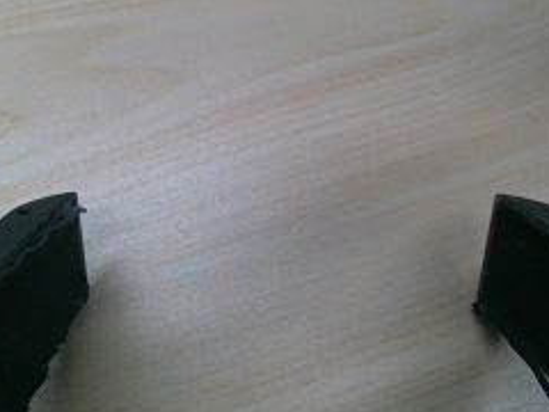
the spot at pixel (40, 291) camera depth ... 7.1 centimeters
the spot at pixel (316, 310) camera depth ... 10.2 centimeters
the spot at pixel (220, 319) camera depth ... 10.0 centimeters
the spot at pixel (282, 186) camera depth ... 11.5 centimeters
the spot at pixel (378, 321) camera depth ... 10.2 centimeters
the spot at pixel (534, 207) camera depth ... 8.4 centimeters
